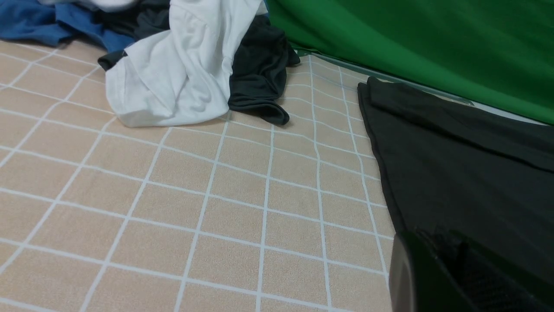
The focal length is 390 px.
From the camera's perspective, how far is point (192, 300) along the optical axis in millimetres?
238

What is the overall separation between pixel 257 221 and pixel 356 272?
82mm

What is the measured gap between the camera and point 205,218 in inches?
11.50

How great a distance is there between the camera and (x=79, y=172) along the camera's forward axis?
0.985 ft

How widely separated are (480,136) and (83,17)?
0.517m

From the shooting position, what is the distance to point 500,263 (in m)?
0.090

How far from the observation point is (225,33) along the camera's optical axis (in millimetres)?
446

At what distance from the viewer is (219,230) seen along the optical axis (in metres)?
0.286

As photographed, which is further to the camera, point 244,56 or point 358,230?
point 244,56

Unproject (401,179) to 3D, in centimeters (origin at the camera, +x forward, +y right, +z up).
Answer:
(38.8, 12.2, -1.8)

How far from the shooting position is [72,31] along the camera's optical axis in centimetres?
45.5

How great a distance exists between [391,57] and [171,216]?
0.460 m

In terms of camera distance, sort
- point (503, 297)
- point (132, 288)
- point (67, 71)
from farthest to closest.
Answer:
point (67, 71)
point (132, 288)
point (503, 297)

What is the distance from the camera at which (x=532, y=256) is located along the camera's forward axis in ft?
1.137

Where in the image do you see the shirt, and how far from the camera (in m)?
[454,173], 0.427 m

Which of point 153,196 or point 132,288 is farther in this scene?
point 153,196

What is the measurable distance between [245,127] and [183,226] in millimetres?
150

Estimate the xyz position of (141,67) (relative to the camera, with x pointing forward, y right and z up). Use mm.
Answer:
(397, -138, 94)
